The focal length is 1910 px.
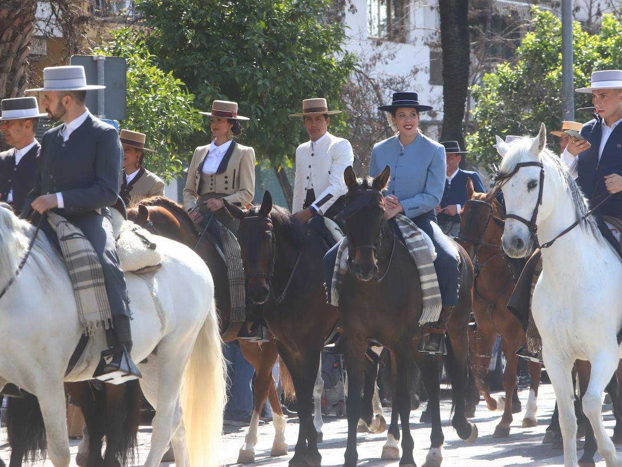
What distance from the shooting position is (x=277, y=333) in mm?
17905

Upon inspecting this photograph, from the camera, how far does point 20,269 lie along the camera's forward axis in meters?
11.5

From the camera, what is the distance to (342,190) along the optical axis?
18.8 meters

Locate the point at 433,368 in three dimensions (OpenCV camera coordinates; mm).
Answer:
(1118, 1236, 17457)

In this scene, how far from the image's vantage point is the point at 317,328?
57.7 ft

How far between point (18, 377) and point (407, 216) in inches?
251

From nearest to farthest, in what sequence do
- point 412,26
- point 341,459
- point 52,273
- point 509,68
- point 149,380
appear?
point 52,273 < point 149,380 < point 341,459 < point 509,68 < point 412,26

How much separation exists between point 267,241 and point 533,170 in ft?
12.1

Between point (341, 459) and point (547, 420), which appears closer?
point (341, 459)

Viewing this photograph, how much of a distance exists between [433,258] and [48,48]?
22324mm

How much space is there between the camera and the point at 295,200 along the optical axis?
66.6 feet

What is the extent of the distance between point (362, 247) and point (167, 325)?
2.23 meters

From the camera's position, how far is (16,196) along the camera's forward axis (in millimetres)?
16288

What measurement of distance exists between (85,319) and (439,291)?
17.3ft

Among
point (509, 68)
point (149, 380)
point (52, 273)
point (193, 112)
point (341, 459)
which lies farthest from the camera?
point (509, 68)

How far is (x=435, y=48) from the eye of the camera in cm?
6464

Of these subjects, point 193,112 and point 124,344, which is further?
point 193,112

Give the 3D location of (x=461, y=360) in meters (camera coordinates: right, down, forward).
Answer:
(1.58, 1.33, 20.04)

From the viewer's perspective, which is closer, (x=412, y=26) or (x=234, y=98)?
(x=234, y=98)

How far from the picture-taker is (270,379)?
18858 mm

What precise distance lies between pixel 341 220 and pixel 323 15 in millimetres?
19100

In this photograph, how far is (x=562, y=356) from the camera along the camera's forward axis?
14398mm

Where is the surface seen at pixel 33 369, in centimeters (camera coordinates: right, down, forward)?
(-168, 82, 1153)
